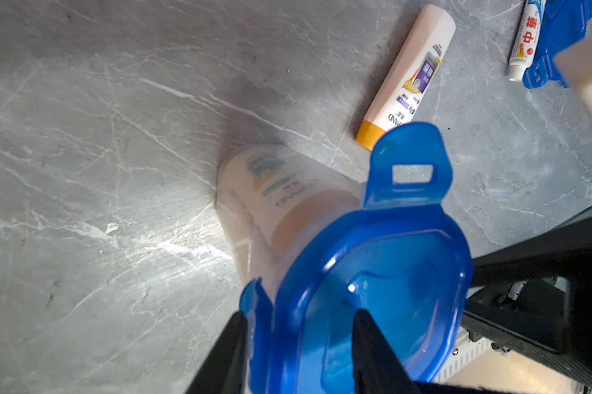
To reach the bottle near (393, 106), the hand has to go right.
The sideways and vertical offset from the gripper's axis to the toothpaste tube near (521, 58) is 22.7 cm to the right and 3.4 cm up.
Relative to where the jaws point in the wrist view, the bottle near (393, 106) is 1.3 cm up.
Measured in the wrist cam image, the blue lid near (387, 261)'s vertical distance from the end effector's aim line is 1.5 cm up.
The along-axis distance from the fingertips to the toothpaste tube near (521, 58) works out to 25.6 cm.
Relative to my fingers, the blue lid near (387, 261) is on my right.
